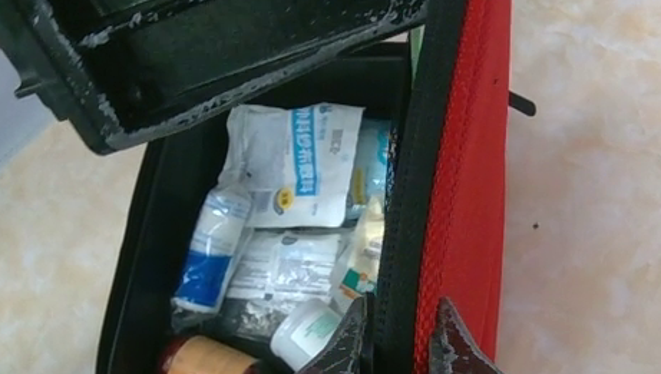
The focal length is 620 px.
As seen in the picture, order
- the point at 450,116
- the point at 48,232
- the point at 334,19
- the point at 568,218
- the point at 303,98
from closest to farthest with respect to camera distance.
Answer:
the point at 450,116 < the point at 334,19 < the point at 568,218 < the point at 303,98 < the point at 48,232

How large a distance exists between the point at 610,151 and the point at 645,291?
0.10 meters

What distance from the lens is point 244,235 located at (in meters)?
0.44

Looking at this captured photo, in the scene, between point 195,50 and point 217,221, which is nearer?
point 195,50

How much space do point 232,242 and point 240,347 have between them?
71mm

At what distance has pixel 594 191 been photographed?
0.41 meters

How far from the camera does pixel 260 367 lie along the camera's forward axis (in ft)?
1.30

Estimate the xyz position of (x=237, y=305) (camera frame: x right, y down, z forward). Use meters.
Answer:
(-0.063, 0.082, 0.437)

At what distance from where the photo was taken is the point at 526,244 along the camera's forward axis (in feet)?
1.35

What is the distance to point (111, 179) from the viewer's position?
54.6 cm

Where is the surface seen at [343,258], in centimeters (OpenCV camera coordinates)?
(1.0, 4.8, 41.3)

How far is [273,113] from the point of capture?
46.3cm

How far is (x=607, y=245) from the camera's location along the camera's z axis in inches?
15.51

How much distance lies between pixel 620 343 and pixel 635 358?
0.01 meters

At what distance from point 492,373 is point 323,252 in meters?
0.34

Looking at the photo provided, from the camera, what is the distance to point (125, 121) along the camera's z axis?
14.5cm

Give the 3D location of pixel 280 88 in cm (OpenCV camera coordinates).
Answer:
(-3.4, -7.1, 46.2)

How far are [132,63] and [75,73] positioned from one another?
1.3cm

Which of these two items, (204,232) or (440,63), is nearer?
(440,63)

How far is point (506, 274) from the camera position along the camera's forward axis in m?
0.41

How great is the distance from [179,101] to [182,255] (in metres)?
0.31

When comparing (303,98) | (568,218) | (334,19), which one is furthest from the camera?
(303,98)

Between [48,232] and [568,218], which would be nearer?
[568,218]
